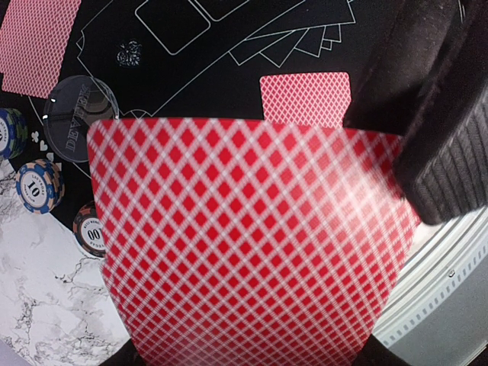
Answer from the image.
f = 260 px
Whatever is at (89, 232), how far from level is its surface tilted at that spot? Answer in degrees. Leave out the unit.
1
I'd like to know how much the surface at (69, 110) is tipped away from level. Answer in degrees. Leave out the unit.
2
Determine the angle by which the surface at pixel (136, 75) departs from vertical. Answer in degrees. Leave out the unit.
90
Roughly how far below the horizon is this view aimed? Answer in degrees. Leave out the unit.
73
